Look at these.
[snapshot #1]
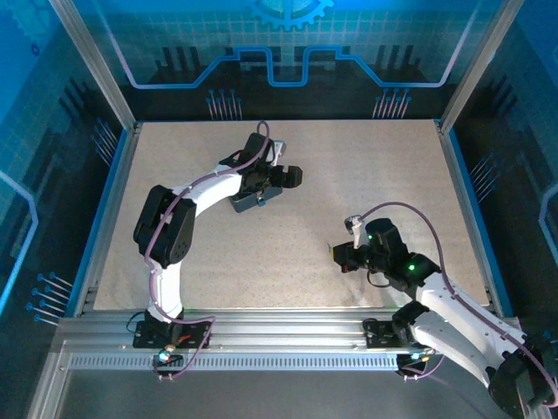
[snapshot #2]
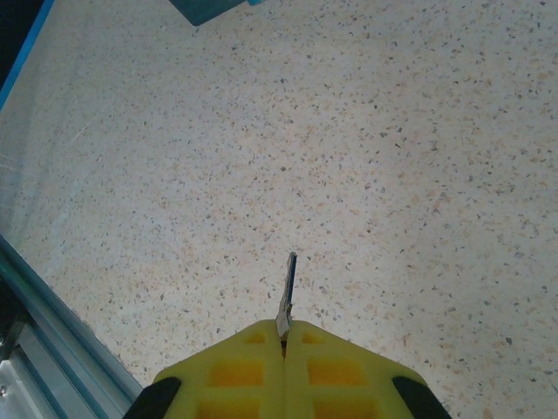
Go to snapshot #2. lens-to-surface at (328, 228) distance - 21.3 cm
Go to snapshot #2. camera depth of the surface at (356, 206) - 20.8 cm
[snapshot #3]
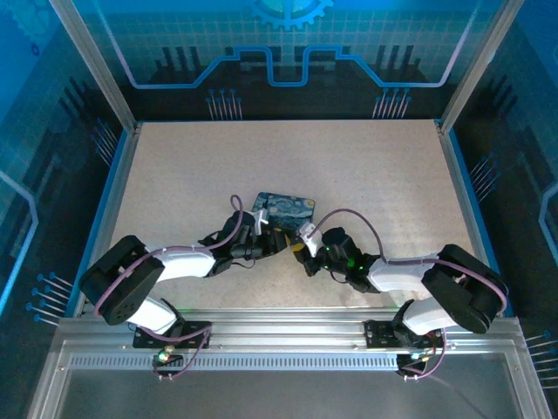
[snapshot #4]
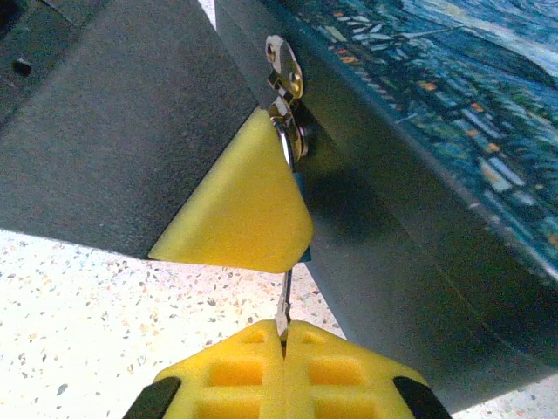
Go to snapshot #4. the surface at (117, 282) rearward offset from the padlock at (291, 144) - 6.9 cm
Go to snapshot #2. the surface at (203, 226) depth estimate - 26.5 cm
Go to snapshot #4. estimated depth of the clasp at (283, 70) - 9.3 cm
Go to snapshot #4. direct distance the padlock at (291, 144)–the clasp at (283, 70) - 2.1 cm
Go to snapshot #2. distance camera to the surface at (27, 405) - 31.5 cm
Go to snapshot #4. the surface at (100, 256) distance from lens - 18.2 cm
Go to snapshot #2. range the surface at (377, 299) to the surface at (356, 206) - 5.6 cm
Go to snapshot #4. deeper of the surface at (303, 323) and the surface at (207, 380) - the surface at (303, 323)
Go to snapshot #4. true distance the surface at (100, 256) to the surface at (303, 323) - 13.9 cm
